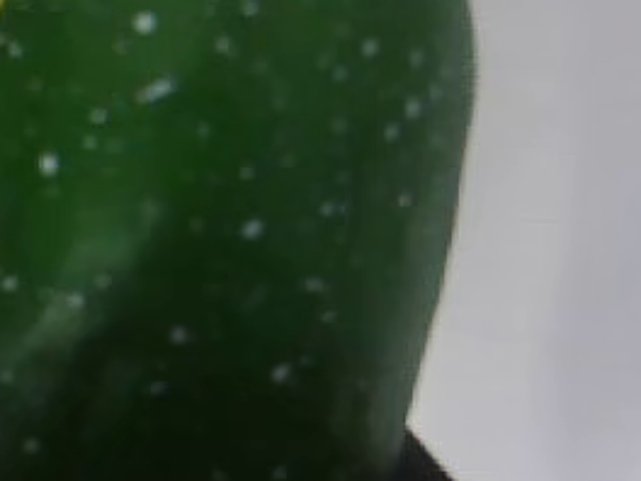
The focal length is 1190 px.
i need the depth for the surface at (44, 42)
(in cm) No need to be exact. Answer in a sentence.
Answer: Its depth is about 8 centimeters.
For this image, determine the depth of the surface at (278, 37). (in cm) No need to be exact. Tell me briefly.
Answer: 8 centimeters or so.
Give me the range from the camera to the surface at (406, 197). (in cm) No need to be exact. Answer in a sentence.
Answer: The depth is 9 centimeters.
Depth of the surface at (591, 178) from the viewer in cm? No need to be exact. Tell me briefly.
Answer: Roughly 18 centimeters from the viewpoint.
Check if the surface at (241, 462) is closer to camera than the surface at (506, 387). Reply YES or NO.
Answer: YES.
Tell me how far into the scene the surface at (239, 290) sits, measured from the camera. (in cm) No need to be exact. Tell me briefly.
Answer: Roughly 8 centimeters.
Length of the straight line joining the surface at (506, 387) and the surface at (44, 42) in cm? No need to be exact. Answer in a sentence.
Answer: I get 12 centimeters.
